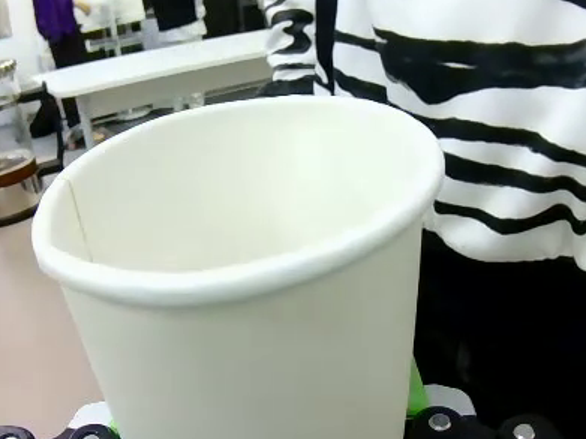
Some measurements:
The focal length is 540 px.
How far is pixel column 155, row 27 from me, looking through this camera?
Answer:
approx. 4.20 m
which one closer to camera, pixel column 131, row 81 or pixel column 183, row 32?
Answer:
pixel column 131, row 81
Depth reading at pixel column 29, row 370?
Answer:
approx. 0.31 m
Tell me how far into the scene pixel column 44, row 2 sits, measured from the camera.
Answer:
approx. 3.46 m
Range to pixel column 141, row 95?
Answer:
approx. 1.44 m
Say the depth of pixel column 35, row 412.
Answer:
approx. 0.28 m
